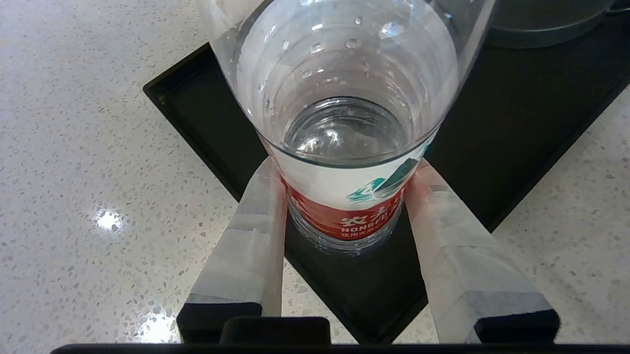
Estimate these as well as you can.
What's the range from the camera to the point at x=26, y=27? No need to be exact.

16 in

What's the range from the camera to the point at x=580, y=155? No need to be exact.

9 in

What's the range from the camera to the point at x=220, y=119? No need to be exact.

11 in

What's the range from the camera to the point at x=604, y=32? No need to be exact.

10 in

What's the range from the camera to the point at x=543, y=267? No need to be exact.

7 in

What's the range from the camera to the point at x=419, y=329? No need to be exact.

7 in

